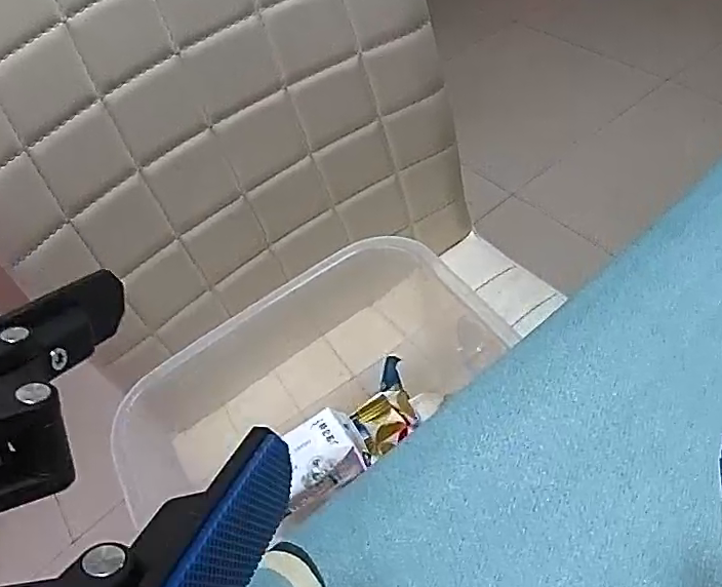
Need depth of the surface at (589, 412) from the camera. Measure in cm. 17.9
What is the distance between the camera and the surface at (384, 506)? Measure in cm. 18.2
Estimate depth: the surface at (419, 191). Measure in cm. 58.9
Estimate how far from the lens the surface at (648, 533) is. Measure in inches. 5.9
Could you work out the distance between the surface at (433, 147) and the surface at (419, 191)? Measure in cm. 4.7
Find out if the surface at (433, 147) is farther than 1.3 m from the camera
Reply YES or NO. NO.
